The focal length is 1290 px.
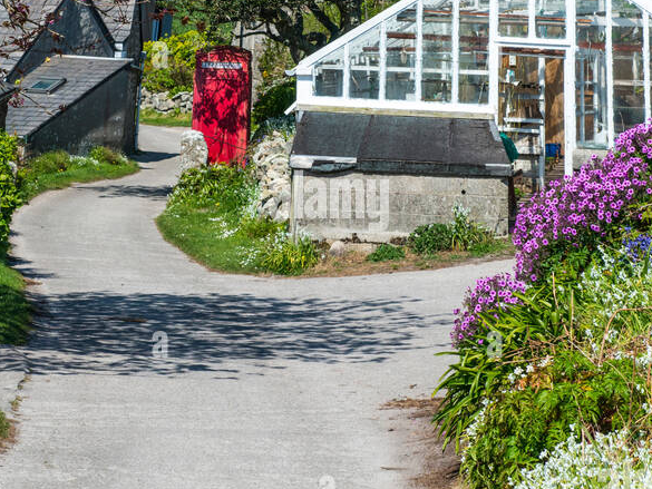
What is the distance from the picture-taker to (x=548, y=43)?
25.7m

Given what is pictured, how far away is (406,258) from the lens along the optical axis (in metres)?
23.6

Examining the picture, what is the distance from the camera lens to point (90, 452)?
10.8 metres

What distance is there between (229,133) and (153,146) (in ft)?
46.1

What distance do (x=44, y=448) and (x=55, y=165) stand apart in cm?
3077

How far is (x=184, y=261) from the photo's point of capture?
82.2 feet

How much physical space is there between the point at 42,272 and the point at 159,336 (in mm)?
6743

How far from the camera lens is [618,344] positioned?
921cm

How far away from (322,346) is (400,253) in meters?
7.56

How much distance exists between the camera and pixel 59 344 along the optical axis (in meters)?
16.1

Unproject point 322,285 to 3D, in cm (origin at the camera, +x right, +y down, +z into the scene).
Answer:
(-6, 70, 2190)

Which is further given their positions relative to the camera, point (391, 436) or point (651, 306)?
point (391, 436)

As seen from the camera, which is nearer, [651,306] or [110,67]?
[651,306]

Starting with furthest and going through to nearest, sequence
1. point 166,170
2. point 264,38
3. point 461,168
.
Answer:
point 264,38 > point 166,170 > point 461,168

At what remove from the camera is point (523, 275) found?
11409 mm

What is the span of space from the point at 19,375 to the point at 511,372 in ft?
20.9

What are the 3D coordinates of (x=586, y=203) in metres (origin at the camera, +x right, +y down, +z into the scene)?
(2.29, -0.36, 11.32)

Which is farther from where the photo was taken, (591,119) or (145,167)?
(145,167)

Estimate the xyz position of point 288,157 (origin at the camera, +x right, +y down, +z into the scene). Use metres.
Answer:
(-0.82, -1.89, 27.98)

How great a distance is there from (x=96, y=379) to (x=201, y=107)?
25032mm

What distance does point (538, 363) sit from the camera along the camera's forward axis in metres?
9.30

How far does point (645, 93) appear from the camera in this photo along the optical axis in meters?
25.0

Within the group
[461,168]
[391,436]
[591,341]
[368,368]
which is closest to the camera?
[591,341]
